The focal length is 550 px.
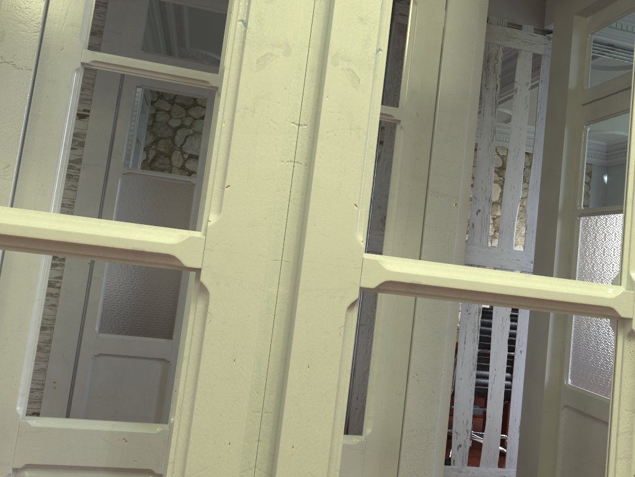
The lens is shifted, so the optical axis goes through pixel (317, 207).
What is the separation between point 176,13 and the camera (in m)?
2.93

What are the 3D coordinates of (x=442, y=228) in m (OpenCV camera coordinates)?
(0.35, 0.06, 1.52)

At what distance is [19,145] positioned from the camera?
4.27 feet

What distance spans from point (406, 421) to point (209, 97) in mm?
2035

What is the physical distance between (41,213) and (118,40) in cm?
259

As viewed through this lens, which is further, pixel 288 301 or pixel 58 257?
pixel 58 257

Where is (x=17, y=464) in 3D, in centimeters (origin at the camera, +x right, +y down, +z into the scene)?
(-69, 59, 126)

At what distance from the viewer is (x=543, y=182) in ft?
9.91

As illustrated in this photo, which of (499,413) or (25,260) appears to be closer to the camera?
(25,260)

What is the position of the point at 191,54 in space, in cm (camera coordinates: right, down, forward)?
(-67, -82, 293)

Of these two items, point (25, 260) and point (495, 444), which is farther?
point (495, 444)

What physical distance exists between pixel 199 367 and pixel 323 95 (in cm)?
31

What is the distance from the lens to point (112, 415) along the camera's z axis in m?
2.73

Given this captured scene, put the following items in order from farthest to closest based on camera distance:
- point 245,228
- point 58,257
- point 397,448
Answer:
point 58,257
point 397,448
point 245,228

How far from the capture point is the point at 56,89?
52.7 inches

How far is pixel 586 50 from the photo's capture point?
2950mm

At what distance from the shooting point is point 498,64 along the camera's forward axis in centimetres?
333

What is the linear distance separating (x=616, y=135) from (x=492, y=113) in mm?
779

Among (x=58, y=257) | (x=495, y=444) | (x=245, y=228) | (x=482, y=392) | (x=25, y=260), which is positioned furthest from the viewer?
(x=482, y=392)

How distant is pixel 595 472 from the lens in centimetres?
250

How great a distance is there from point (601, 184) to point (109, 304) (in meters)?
2.52

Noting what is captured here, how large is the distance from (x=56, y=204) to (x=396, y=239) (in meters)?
0.87

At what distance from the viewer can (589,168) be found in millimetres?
2815
